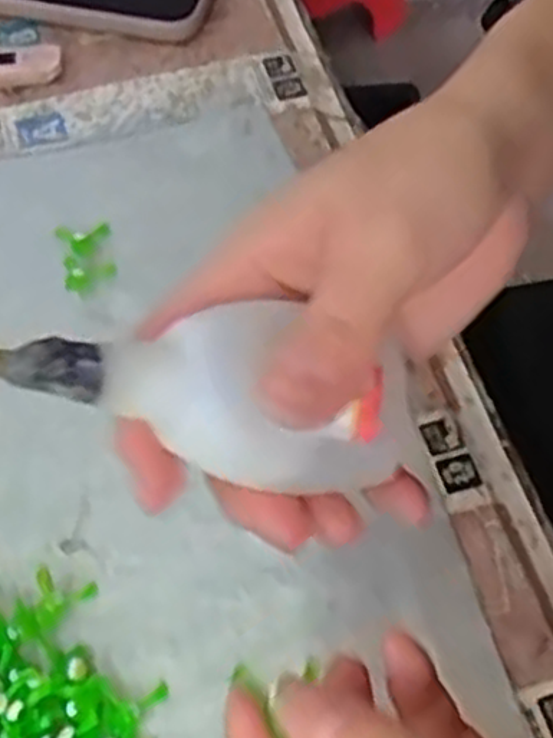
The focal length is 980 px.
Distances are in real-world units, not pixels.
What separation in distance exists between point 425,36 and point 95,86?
136.9 cm

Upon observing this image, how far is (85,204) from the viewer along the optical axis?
39.2cm

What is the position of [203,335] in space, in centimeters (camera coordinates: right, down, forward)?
(-1.6, -0.7, 21.6)

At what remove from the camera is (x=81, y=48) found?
441 mm

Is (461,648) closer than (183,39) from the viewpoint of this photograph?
Yes

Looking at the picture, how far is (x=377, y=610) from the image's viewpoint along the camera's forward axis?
30.0 centimetres

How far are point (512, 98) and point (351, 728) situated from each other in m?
0.157

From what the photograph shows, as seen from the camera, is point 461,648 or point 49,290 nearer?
point 461,648

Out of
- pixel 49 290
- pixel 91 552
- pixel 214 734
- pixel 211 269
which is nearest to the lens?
pixel 211 269

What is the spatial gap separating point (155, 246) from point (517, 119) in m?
0.175

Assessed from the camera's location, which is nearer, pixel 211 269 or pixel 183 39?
pixel 211 269

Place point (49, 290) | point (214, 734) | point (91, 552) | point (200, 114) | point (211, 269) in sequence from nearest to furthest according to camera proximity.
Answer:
point (211, 269) → point (214, 734) → point (91, 552) → point (49, 290) → point (200, 114)

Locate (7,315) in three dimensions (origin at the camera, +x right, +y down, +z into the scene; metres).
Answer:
(-0.099, -0.020, 0.364)

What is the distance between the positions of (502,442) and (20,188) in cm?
21.4

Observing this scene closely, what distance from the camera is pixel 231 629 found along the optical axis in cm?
29.8

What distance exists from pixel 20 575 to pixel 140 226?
0.148m

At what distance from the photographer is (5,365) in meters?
0.191

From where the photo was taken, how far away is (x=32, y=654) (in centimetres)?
29.3

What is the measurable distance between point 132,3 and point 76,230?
12.2cm

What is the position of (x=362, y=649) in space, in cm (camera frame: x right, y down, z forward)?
(2.6, 8.5, 29.6)

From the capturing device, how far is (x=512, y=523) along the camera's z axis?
323 millimetres

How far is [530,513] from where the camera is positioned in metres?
0.326

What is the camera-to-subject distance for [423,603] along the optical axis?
301mm
